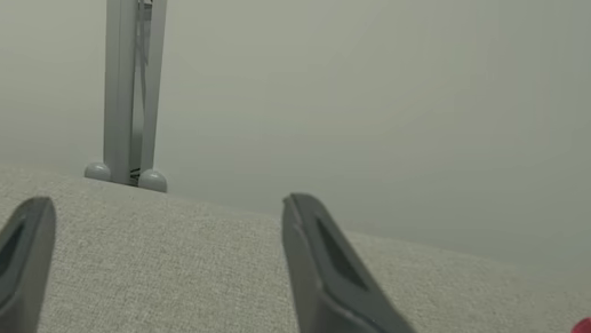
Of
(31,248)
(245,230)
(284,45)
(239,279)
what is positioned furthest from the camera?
(284,45)

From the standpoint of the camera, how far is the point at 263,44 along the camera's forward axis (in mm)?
666

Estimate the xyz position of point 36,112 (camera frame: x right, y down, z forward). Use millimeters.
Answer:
(-345, -73, 709)

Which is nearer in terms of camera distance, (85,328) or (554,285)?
(85,328)

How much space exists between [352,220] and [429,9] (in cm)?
26.2

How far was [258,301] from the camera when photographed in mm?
332

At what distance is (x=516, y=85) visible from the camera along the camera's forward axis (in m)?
0.659

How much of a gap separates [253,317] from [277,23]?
1.376ft

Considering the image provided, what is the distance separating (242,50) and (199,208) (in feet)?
0.925

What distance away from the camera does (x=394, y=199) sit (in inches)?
28.58

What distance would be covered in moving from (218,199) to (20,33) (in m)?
0.338

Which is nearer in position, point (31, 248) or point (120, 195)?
point (31, 248)

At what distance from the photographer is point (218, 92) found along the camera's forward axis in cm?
69.3

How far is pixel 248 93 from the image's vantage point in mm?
691

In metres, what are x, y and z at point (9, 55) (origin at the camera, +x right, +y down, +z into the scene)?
(-0.368, -0.146, 0.678)

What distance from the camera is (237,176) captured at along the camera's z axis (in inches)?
29.07

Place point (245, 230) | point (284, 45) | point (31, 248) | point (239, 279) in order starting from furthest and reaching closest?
point (284, 45) > point (245, 230) > point (239, 279) > point (31, 248)

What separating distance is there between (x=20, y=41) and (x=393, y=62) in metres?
0.455

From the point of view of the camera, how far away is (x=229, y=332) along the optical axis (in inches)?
11.75

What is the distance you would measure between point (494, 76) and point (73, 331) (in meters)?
0.530

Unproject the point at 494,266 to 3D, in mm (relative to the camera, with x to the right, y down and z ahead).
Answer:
(140, 72, 452)

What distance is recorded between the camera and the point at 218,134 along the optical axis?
0.716 m
